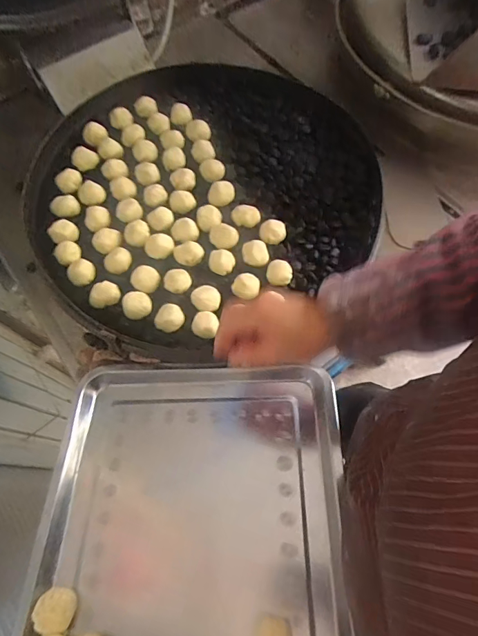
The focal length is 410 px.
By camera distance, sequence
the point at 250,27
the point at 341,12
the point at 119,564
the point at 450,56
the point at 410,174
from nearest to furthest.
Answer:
1. the point at 119,564
2. the point at 450,56
3. the point at 341,12
4. the point at 410,174
5. the point at 250,27

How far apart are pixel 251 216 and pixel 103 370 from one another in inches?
12.19

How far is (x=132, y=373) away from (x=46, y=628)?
0.281m

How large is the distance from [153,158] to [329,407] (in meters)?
0.482

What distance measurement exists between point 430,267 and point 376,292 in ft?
0.159

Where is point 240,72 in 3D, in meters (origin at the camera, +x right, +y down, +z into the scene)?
(0.002, -0.442, 0.738)

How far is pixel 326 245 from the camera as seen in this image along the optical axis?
2.045ft

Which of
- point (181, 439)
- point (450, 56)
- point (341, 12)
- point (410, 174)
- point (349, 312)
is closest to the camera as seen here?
point (349, 312)

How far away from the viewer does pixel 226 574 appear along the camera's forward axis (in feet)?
1.420

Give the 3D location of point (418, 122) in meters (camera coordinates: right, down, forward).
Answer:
(0.295, -0.321, 0.671)

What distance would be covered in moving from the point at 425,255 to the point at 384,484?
0.200m

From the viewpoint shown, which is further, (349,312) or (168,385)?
(168,385)

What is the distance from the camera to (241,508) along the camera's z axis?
18.22 inches

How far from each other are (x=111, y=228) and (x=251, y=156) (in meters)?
0.263

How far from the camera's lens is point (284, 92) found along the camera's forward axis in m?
0.721

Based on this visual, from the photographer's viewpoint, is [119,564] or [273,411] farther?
[273,411]

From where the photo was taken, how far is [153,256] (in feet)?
1.951

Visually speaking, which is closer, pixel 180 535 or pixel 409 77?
pixel 180 535

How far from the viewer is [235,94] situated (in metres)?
0.730

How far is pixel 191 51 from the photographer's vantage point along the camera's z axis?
88.1cm

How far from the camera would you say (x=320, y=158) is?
684mm

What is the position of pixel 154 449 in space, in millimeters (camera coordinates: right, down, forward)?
(-104, 162, 504)

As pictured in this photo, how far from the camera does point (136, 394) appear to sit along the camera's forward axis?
0.553 meters
